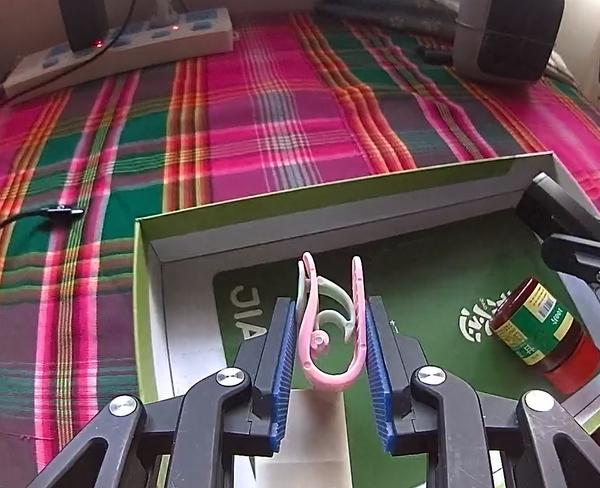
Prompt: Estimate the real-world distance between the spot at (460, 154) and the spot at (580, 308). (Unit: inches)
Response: around 5.4 in

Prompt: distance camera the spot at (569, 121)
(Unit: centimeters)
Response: around 28.2 cm

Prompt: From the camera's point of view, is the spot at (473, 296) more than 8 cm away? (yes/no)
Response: yes

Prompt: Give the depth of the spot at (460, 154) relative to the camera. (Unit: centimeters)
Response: around 23.1 cm

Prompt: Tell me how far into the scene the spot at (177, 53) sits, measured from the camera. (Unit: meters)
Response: around 0.291 m

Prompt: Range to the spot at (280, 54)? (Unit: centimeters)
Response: around 30.7 cm

